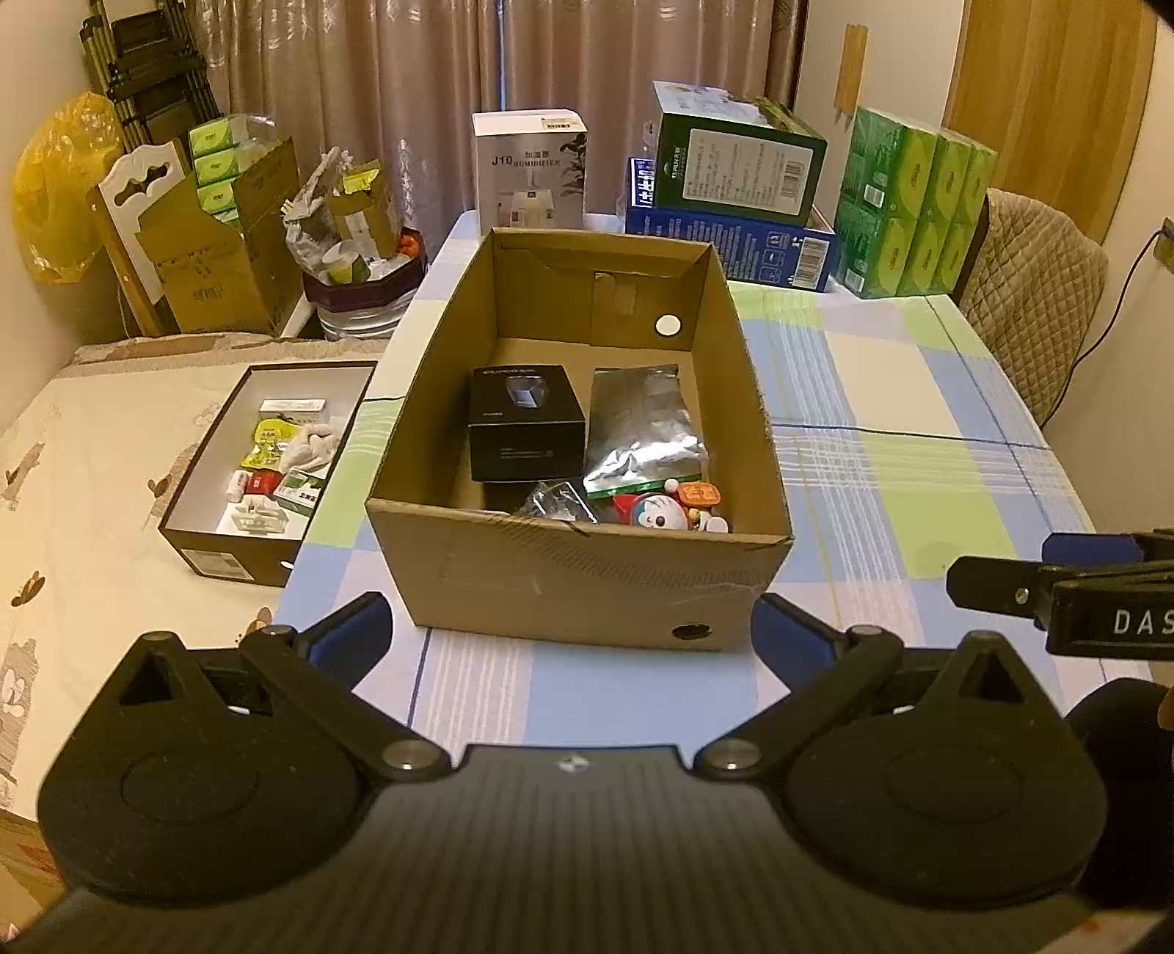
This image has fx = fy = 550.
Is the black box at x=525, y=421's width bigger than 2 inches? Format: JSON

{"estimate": true}

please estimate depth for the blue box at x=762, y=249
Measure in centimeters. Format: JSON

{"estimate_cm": 63.5}

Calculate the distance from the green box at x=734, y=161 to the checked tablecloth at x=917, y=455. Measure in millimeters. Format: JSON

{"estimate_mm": 391}

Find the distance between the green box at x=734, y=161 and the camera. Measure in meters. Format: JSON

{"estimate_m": 0.555}

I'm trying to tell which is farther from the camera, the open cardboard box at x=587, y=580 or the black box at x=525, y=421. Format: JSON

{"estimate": "black box"}

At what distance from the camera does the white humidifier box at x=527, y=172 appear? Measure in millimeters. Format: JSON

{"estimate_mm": 593}

